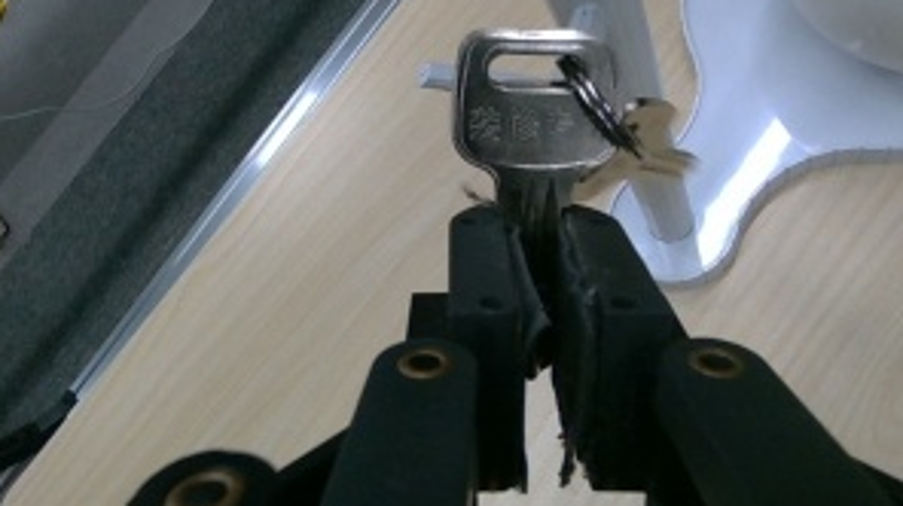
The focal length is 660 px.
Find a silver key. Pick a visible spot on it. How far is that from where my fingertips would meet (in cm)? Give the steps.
Where the fingertips would meet: pixel (536, 248), depth: about 11.2 cm
Silver key: pixel (526, 138), depth: about 11.3 cm
Forward = object depth - fingertip depth = 11.3 - 11.2 = 0.1 cm
Right of the fingertips: about -0.2 cm
Down from the fingertips: about -1.9 cm
Total distance = sqrt(forward^2 + right^2 + down^2) = sqrt(0.1^2 + (-0.2)^2 + (-1.9)^2) = 1.9 cm
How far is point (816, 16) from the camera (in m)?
0.272
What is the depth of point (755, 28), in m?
0.325
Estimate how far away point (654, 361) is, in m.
0.078
